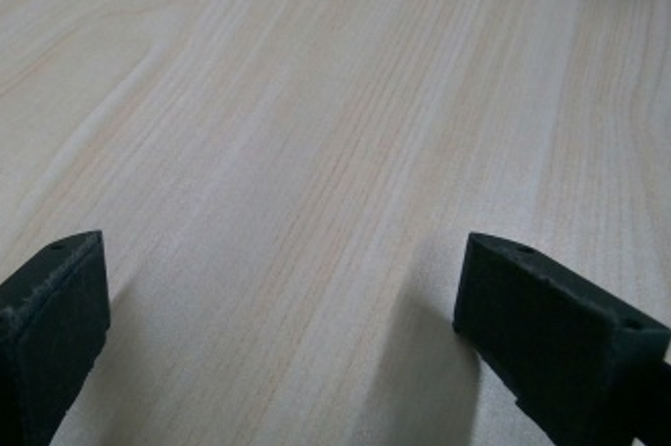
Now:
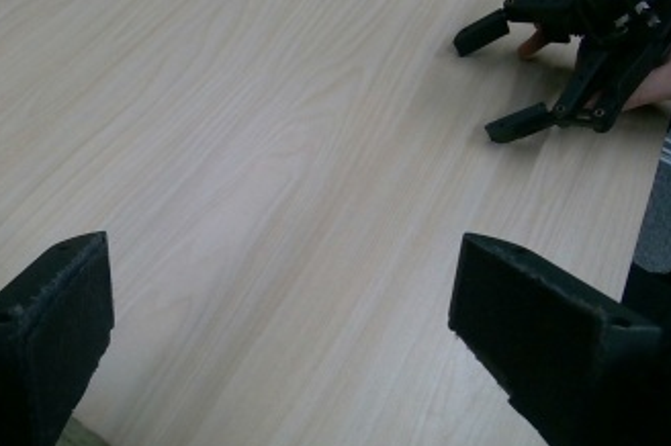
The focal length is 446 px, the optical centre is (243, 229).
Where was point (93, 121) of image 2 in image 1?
out of view
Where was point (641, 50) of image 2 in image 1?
out of view
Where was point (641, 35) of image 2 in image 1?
out of view
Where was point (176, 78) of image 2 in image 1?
out of view
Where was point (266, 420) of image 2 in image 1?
out of view
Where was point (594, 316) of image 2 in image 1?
on the gripper
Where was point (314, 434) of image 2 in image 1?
out of view
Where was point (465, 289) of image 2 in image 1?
on the gripper
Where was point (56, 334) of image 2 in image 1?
on the gripper
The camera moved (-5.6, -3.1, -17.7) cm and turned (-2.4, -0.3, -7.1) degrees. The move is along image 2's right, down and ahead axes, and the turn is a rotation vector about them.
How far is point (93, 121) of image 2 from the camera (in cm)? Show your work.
In image 1: out of view, so can't triangulate
Depth by eye ≈ 33.3 cm
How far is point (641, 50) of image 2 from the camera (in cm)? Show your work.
In image 1: out of view, so can't triangulate
Depth by eye ≈ 28.2 cm
